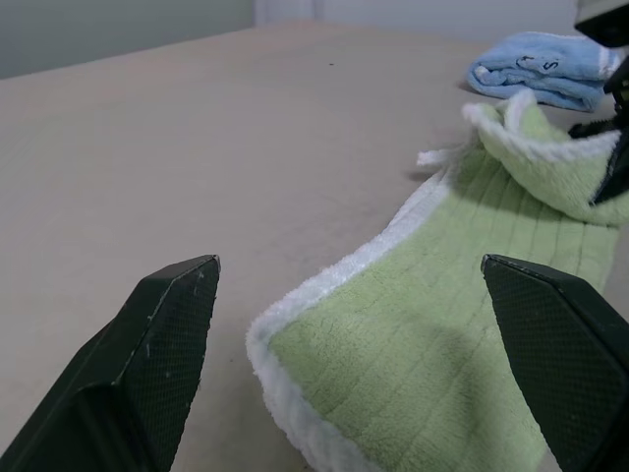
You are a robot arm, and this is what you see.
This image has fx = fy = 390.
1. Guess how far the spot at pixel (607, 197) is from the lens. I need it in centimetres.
20.9
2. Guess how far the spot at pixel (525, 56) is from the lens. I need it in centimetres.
45.8
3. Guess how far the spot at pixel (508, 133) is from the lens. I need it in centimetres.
21.4
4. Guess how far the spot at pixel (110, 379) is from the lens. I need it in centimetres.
5.6
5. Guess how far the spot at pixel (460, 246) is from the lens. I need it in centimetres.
20.3
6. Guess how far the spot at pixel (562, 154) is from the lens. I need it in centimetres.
20.4
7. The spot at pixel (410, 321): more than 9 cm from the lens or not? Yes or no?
yes
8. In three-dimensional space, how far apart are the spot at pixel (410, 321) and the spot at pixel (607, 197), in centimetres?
14.8
